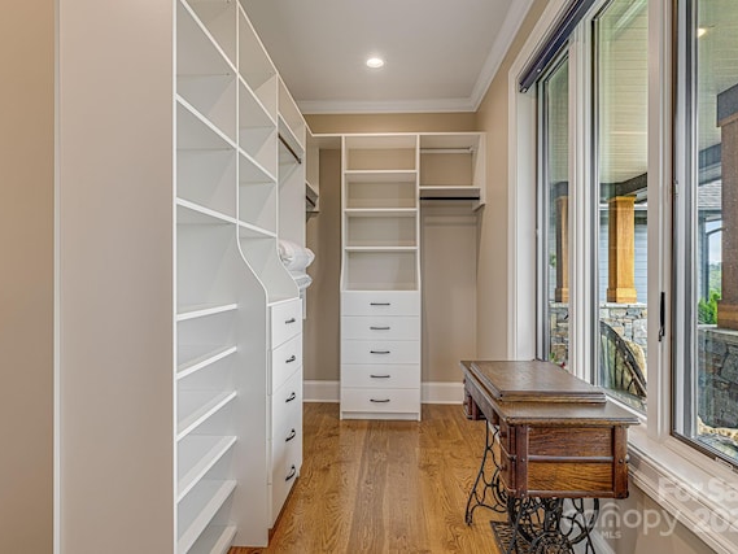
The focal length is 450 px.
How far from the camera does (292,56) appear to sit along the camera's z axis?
10.4 ft

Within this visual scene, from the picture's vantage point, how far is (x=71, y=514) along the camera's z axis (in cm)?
132

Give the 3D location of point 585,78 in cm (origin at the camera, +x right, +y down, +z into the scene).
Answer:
(101, -92, 207)

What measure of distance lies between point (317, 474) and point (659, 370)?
191 cm

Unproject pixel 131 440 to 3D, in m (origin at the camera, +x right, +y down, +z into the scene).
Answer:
(-0.69, 0.47, 1.32)

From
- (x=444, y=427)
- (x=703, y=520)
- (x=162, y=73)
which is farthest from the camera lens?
(x=444, y=427)

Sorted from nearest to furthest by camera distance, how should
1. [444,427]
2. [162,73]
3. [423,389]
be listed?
[162,73] < [444,427] < [423,389]

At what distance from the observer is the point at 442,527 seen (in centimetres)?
204

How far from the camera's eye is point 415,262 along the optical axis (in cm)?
387

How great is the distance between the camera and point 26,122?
136 centimetres

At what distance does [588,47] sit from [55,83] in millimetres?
2105

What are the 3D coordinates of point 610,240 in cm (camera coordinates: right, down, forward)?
(101, -15, 187)

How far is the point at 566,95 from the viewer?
7.64 feet

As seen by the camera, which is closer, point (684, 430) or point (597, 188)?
point (684, 430)

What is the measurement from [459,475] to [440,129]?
286 centimetres

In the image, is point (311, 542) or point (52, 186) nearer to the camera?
point (52, 186)

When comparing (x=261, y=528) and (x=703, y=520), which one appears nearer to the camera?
(x=703, y=520)

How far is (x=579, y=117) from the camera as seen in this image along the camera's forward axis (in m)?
2.09

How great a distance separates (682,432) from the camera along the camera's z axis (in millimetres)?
1328

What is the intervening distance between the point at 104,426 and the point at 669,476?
1590 millimetres

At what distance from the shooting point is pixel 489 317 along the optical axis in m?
3.48

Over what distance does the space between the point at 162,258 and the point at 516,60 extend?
2361 millimetres

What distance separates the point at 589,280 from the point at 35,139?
2177 millimetres
